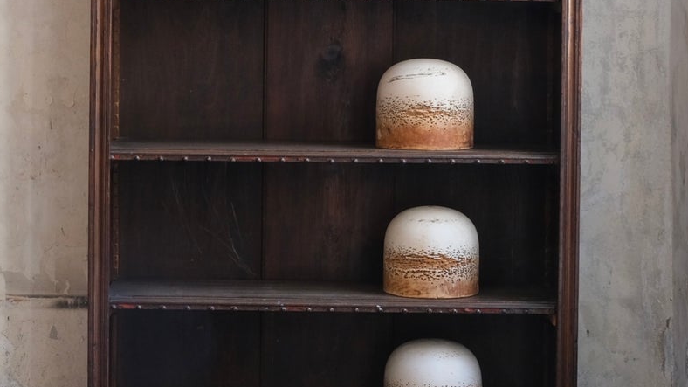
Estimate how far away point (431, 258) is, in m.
3.279
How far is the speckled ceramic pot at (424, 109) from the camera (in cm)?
327.7
